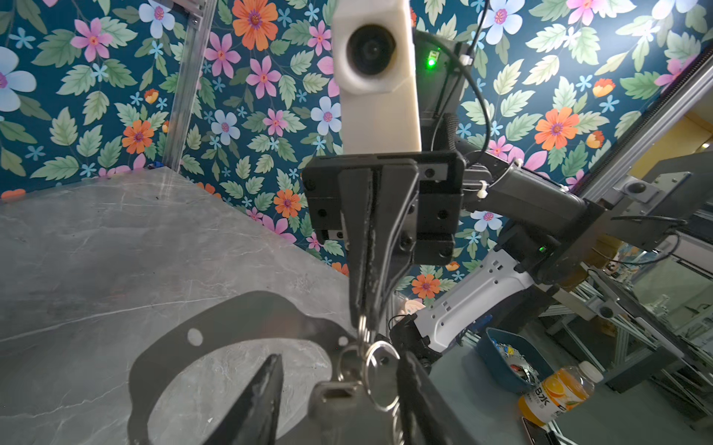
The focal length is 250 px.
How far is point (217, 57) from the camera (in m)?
0.653
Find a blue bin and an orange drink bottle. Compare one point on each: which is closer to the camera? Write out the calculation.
Blue bin: at (506, 377), depth ~ 67.2 cm
Orange drink bottle: at (565, 388), depth ~ 58.8 cm
Depths: 58.8 < 67.2
Closer: orange drink bottle
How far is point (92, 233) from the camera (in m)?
0.454
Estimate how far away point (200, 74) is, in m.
0.675
